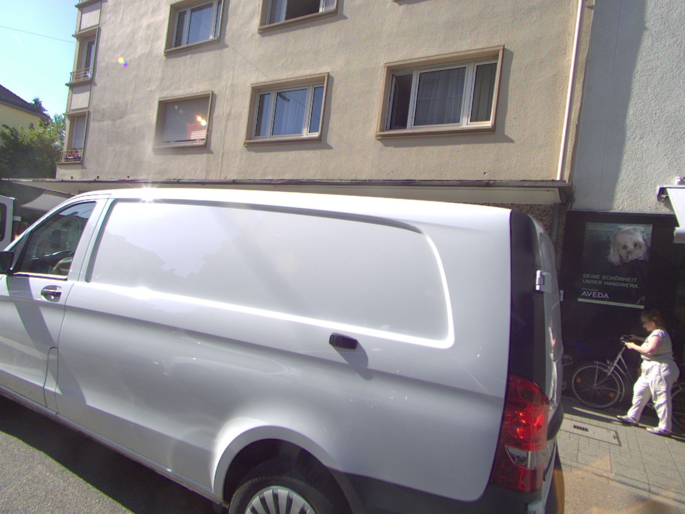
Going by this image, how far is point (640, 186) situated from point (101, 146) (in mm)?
14649

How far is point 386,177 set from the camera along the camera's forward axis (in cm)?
851

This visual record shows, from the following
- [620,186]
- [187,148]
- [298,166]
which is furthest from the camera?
[187,148]

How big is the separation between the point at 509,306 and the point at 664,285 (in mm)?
6068

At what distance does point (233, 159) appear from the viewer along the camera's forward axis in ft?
35.2

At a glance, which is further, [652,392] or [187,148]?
[187,148]

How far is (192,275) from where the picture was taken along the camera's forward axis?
2.30 metres

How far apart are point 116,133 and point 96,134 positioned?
110cm

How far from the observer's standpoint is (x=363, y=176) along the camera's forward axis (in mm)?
8754

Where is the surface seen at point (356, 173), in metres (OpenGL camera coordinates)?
(0.28, 1.68, -8.87)

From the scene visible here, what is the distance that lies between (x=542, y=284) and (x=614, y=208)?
620cm

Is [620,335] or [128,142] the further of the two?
[128,142]

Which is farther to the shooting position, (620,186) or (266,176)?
(266,176)

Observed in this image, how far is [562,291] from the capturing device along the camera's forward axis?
156 cm

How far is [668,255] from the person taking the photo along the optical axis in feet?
20.0

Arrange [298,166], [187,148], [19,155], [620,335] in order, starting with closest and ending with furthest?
[620,335] < [298,166] < [187,148] < [19,155]

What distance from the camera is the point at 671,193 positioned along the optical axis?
592 centimetres

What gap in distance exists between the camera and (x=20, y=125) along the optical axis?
40428 millimetres

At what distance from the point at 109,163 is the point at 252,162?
6.20 metres

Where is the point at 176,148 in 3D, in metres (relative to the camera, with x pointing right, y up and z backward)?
(-4.68, 2.92, -11.90)

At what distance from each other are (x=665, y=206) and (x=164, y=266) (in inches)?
271

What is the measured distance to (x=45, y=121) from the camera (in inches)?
1669

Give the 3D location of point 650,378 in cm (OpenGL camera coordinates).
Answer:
(395, -150, -545)
